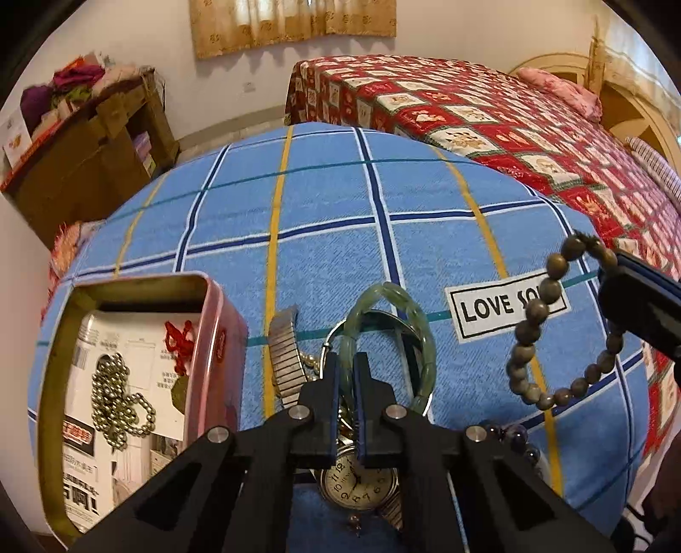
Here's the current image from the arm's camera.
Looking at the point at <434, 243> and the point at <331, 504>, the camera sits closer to the point at <331, 504>.
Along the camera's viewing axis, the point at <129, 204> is 216 mm out.
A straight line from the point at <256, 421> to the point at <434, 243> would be 155 mm long.
